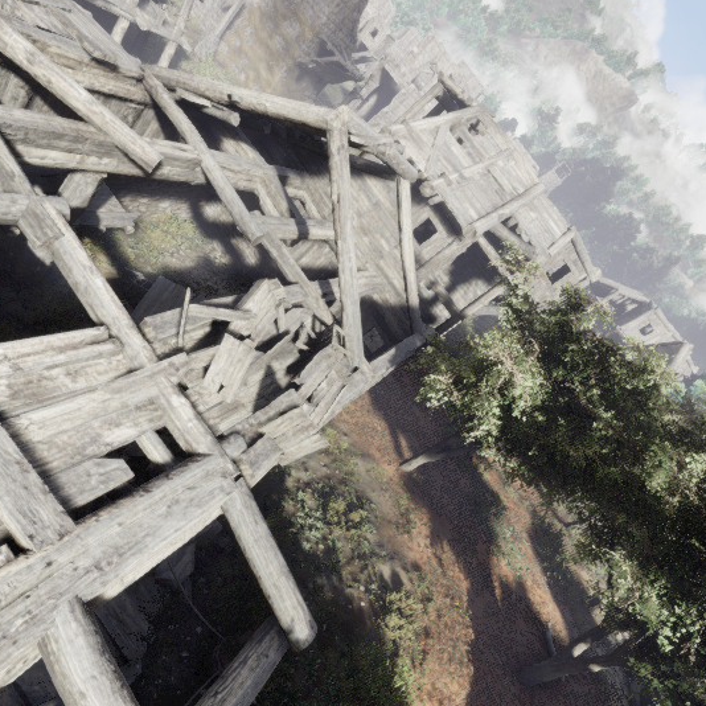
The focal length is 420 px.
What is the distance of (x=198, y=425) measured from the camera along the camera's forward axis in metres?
5.94

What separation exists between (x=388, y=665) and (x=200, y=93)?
12888 millimetres

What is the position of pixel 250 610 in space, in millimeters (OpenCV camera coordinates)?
(-1811, 4565, 7655)

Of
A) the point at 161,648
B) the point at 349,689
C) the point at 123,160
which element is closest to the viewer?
the point at 161,648

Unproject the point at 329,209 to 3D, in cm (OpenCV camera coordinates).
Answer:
(-75, -481, 1406)

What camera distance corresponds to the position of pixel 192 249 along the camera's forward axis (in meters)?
15.9

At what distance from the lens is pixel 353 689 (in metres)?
7.89

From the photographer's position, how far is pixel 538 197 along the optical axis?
18493mm

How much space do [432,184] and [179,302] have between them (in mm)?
9617

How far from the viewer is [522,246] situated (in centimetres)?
1747

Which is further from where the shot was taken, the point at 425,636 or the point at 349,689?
the point at 425,636

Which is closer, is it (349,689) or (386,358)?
(349,689)

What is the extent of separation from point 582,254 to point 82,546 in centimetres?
2050

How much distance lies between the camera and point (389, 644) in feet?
28.3

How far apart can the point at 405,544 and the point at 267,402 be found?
6.41 meters

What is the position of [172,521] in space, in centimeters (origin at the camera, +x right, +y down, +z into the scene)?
(-211, 197, 505)

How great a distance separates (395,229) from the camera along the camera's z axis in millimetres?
13498

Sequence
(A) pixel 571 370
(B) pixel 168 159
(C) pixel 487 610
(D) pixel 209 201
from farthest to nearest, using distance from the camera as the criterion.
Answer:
(D) pixel 209 201, (C) pixel 487 610, (A) pixel 571 370, (B) pixel 168 159

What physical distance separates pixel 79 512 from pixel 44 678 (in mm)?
2163

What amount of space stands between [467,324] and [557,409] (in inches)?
817

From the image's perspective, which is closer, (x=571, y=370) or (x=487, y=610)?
(x=571, y=370)

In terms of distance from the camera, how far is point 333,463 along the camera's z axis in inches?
467

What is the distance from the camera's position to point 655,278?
6674cm
